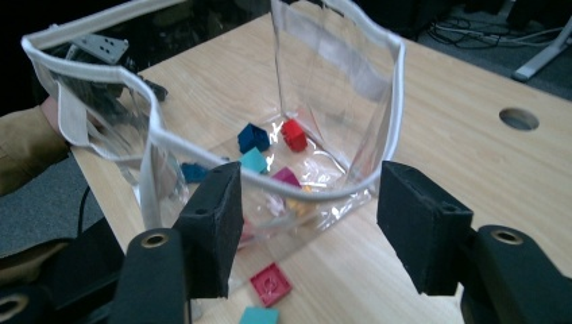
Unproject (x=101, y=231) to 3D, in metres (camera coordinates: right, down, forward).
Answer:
(-0.279, 0.105, 0.442)

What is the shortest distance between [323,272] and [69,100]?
0.915ft

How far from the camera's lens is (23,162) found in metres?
0.408

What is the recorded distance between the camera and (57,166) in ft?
4.391

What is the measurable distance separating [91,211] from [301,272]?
1.167 m

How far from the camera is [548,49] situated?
5.022 feet

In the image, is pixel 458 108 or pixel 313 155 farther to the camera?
pixel 458 108

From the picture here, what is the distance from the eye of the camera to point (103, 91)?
229mm

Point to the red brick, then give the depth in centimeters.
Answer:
[271,284], 29.0 centimeters

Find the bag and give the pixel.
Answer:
(337, 81)

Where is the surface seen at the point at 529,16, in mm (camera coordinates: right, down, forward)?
(1408, -838, 1683)

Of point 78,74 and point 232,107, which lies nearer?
point 78,74

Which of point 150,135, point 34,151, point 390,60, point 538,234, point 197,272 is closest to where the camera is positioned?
point 197,272

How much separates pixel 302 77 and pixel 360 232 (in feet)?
0.659

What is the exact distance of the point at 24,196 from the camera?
1242mm

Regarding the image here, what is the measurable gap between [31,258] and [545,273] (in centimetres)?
53.4

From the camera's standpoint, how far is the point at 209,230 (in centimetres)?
6.8

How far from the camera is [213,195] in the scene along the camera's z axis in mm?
77

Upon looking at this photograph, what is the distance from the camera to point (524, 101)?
440 mm
